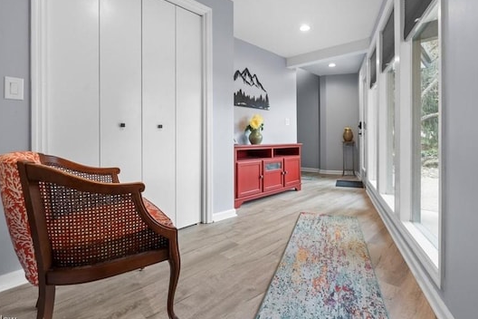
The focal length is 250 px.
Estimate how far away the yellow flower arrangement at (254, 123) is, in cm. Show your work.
Opposite edges: (246, 125), (263, 125)
Physical size ≈ 26.2 cm
Apparent size = 263 − 246 = 17 px
Distance = focal length × physical size / apparent size = 250 × 26.2 / 17 = 385.3 cm
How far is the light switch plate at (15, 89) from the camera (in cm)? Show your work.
Opposite edges: (14, 76), (14, 99)
Physical size ≈ 13.2 cm
Apparent size = 99 − 76 = 23 px
Distance = focal length × physical size / apparent size = 250 × 13.2 / 23 = 143.5 cm
